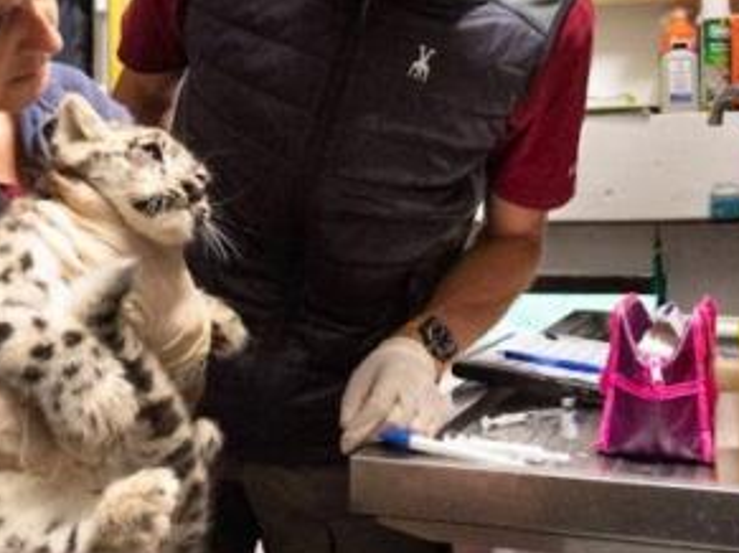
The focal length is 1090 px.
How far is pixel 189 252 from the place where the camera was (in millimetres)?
1380

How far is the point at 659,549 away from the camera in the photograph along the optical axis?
3.23ft

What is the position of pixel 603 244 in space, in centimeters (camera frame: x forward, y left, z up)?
(277, -59, 8)

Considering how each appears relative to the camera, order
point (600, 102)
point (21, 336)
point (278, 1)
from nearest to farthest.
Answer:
point (21, 336) < point (278, 1) < point (600, 102)

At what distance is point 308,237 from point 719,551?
24.2 inches

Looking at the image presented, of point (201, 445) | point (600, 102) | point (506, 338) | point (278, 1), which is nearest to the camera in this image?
point (201, 445)

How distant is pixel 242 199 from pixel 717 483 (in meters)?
0.66

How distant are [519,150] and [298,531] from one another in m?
0.59

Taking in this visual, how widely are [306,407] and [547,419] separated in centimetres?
33

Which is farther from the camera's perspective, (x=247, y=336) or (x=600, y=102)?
(x=600, y=102)

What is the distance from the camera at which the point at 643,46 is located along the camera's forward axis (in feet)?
9.02

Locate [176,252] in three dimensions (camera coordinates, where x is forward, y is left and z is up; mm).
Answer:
(1073, 190, 25)

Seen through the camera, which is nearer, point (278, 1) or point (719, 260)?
point (278, 1)

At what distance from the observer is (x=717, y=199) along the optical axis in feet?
8.27

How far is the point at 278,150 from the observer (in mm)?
1321

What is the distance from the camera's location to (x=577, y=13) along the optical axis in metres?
1.33

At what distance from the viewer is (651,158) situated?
254 centimetres

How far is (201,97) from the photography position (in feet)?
4.45

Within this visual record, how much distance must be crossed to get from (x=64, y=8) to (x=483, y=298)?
6.00ft

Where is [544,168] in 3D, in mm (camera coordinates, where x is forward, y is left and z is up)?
(1384, -223, 139)

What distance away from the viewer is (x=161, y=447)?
0.97m

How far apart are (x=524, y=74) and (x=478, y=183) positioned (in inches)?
6.5

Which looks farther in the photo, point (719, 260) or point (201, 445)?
point (719, 260)
